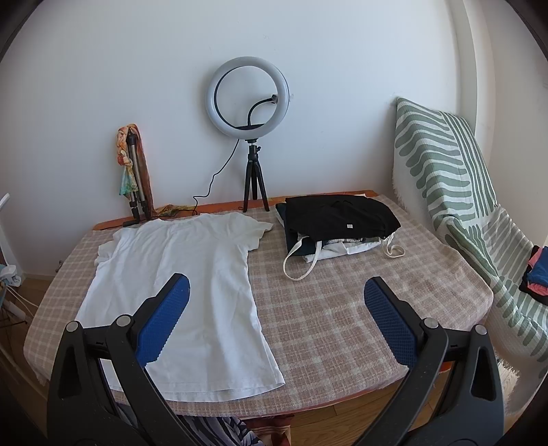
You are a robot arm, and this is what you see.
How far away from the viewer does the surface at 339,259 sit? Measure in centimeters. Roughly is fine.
That's 46 centimeters.
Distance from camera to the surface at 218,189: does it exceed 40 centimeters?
yes
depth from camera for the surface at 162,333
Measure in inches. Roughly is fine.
Maybe 3 inches.
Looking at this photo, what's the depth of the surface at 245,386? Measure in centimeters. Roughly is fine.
Around 22 centimeters.
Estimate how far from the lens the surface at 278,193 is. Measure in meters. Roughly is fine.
Estimated at 0.77 meters.
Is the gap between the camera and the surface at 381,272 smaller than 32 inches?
yes
